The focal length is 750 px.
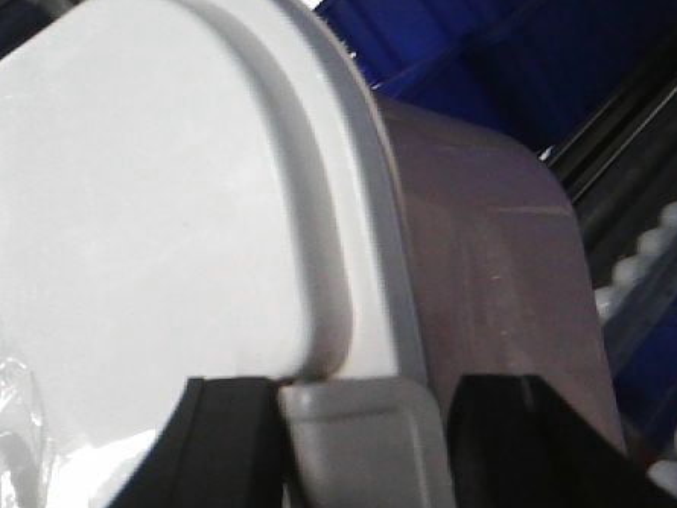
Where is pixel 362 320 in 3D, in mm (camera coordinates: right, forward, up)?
(4, 116, -10)

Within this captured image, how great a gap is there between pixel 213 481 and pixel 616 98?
85.7cm

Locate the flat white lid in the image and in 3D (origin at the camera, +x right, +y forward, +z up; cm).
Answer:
(95,193), at (-4.5, 13.9, 1.1)

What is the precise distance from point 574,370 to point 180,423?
0.14 metres

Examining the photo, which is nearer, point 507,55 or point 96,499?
point 96,499

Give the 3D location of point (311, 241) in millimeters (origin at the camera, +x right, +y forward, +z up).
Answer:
(-4, 114, 2)

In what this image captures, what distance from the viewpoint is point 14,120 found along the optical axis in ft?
0.50

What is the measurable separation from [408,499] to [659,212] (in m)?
0.58

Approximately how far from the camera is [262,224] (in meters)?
0.12

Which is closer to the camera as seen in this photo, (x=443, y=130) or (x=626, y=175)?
(x=443, y=130)

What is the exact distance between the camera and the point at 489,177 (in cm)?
18.7

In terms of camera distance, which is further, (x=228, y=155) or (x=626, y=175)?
(x=626, y=175)

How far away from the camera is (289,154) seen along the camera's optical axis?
0.11m

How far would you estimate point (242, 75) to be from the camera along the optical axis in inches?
4.63

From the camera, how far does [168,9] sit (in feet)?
0.42

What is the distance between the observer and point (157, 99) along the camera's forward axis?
0.421 feet

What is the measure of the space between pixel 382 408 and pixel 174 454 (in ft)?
0.10

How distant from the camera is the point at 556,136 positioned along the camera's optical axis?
82.3cm
